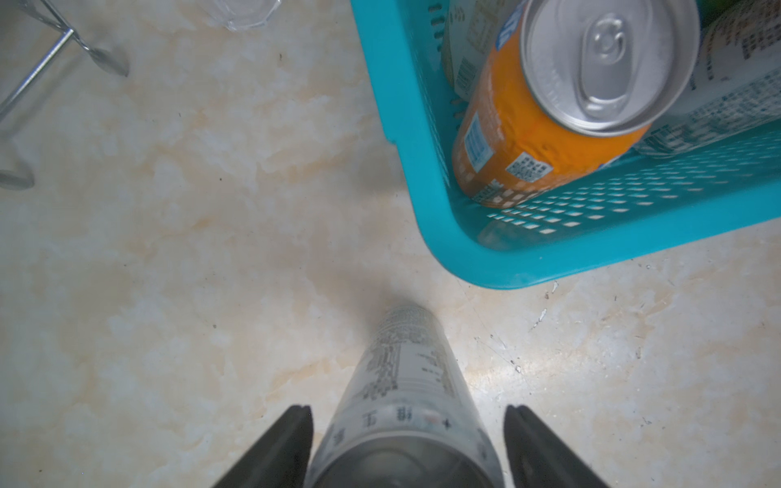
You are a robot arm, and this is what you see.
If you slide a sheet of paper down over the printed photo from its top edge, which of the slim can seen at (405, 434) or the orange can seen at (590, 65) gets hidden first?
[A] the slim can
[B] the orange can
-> [B] the orange can
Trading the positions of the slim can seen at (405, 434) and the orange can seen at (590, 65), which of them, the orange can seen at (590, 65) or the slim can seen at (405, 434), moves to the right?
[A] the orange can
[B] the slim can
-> [B] the slim can
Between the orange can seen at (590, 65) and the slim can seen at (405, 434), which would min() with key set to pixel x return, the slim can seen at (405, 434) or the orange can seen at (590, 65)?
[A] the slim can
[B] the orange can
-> [A] the slim can
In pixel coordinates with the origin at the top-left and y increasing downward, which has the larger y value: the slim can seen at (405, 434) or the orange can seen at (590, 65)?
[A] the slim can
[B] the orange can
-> [A] the slim can
